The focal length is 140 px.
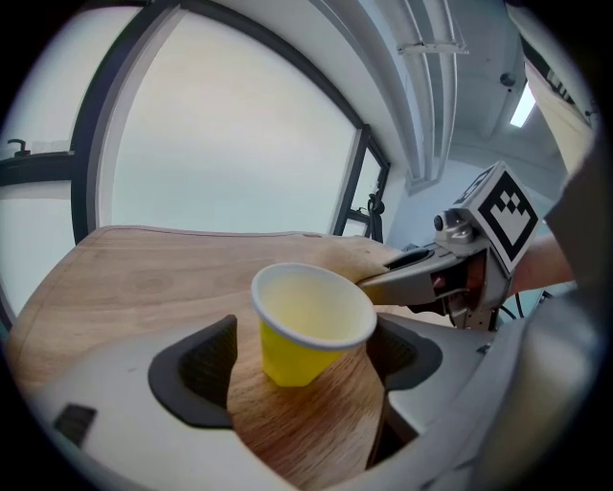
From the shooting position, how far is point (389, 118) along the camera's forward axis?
0.867 meters

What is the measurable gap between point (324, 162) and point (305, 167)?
208mm

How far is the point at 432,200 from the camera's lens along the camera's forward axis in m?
2.037

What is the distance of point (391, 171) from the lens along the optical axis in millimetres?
1744

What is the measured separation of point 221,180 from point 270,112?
0.450 meters

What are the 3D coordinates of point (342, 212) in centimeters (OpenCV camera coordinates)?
(35.4, -27.5, 130.0)

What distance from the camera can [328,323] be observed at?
8.2 centimetres

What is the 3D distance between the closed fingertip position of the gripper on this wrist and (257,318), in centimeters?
6.9

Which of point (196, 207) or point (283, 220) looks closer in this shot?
point (196, 207)

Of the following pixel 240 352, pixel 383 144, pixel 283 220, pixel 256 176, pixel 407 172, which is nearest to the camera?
pixel 240 352

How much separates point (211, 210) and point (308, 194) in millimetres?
661

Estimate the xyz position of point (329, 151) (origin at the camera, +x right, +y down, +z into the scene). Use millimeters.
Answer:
(200, -702, 1011)

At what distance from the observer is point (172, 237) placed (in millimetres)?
240

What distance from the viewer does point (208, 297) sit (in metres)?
0.140

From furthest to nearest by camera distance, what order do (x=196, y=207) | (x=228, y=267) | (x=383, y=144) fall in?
(x=383, y=144), (x=196, y=207), (x=228, y=267)

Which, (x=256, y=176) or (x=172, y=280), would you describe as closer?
(x=172, y=280)

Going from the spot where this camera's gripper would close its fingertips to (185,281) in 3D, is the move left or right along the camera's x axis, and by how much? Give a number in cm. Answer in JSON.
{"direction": "left", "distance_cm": 15.9}

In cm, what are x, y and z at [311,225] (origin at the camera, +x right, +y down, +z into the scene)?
(6.1, -13.3, 117.8)

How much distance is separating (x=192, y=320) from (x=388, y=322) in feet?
0.528

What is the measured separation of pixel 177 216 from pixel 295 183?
0.691 metres

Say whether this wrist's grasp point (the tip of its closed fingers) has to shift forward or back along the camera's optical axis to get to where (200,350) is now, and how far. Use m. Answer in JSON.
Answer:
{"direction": "back", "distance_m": 0.058}

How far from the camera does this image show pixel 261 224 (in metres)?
0.839

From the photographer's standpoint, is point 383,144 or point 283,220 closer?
point 283,220

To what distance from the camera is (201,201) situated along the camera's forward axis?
1.850 ft

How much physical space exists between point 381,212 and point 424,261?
4.500ft

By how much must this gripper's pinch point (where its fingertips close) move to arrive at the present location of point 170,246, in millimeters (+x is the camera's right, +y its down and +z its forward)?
(-248, -44, 96)

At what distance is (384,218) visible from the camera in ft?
6.030
